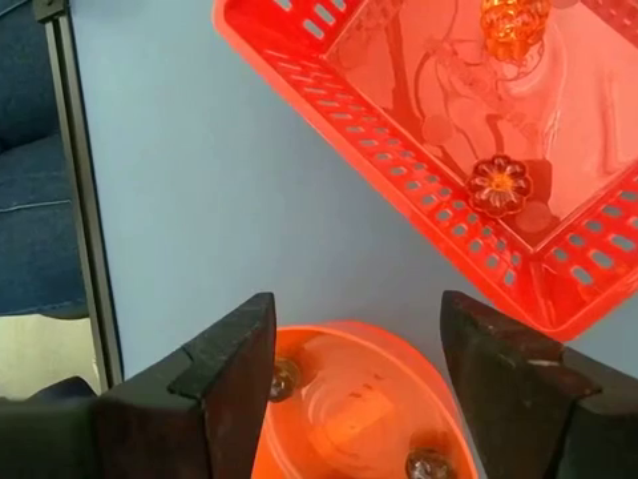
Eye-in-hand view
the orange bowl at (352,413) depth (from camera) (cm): 20.2
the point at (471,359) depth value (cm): 9.3
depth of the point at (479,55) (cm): 16.8
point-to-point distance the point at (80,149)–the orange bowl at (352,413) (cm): 21.5
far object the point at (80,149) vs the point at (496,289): point at (80,149)
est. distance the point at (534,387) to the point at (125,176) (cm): 23.8
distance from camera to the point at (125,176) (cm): 24.8
